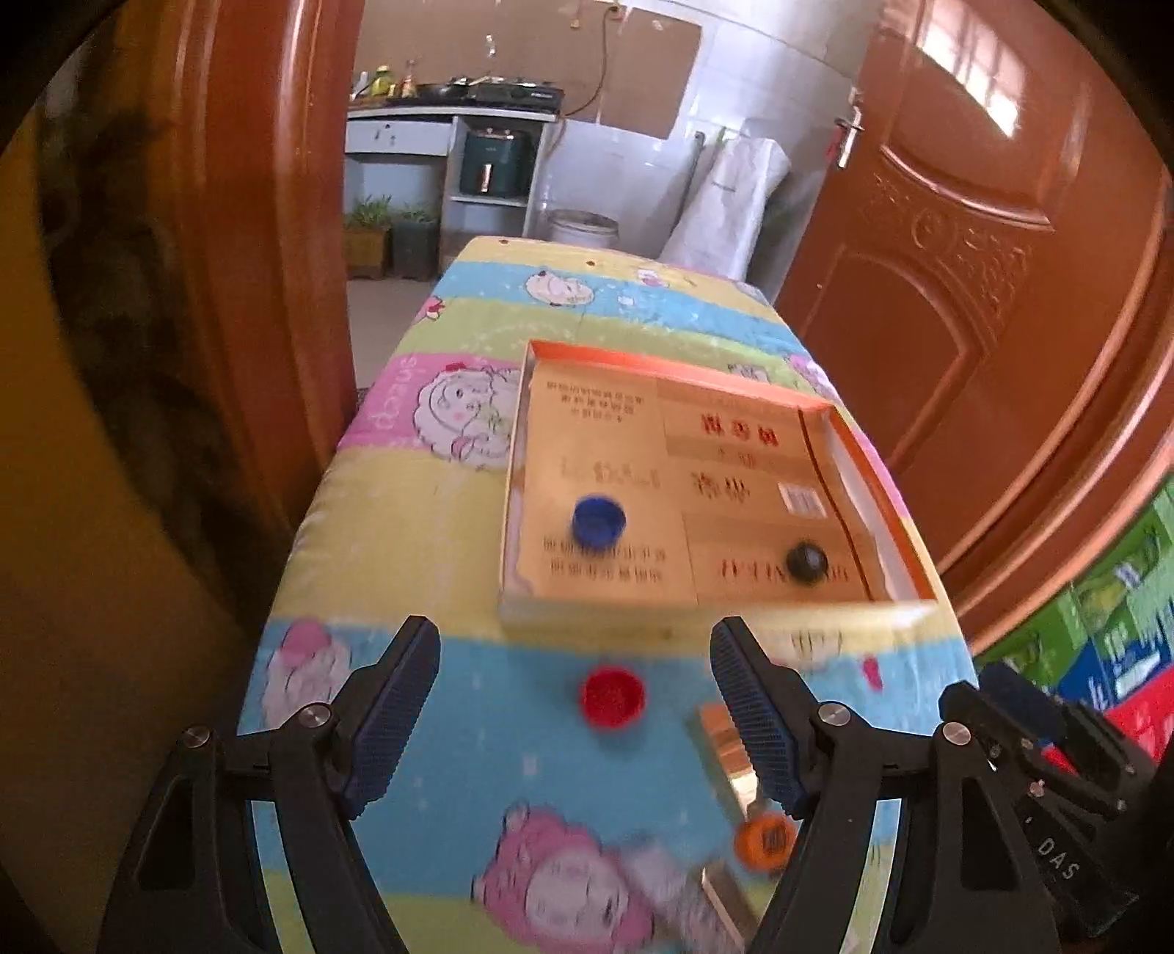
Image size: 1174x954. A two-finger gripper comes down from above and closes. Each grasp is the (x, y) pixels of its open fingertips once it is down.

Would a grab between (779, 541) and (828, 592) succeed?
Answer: Yes

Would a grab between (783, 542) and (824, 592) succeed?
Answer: Yes

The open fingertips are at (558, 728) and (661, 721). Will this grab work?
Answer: No

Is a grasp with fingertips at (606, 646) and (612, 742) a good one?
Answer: No

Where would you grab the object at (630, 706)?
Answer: [[569, 666], [649, 734]]

